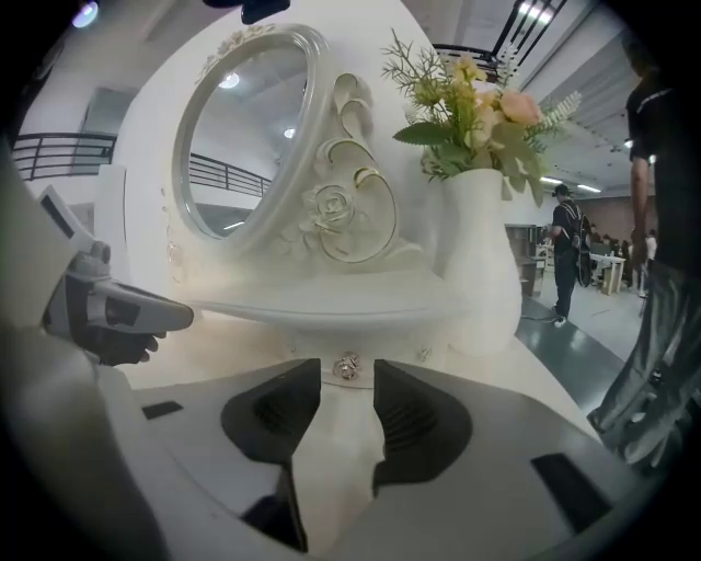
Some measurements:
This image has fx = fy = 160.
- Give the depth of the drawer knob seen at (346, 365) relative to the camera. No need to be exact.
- 14 cm
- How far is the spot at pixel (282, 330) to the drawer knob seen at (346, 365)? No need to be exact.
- 7 cm
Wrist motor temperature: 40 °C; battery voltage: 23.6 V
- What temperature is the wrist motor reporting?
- 40 °C
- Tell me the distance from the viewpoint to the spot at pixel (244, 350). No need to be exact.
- 23 cm
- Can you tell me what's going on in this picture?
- A gripper is positioned in front of a small knob on an ornate white vanity with an oval mirror, beside a white vase of flowers, with people standing in a large room behind.
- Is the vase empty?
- No, it holds flowers.
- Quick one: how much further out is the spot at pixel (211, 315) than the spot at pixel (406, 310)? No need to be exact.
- 25 cm
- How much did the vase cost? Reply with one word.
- Unknown
